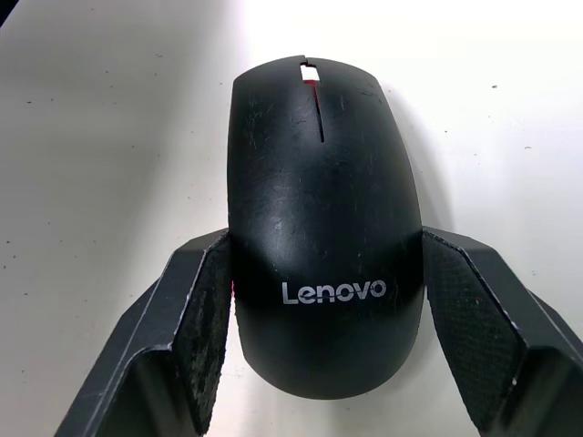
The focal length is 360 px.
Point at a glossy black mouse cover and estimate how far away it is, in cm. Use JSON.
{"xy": [324, 218], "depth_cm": 8.9}
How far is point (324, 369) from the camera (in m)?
0.09
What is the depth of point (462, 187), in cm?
14.2
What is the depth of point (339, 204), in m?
0.09
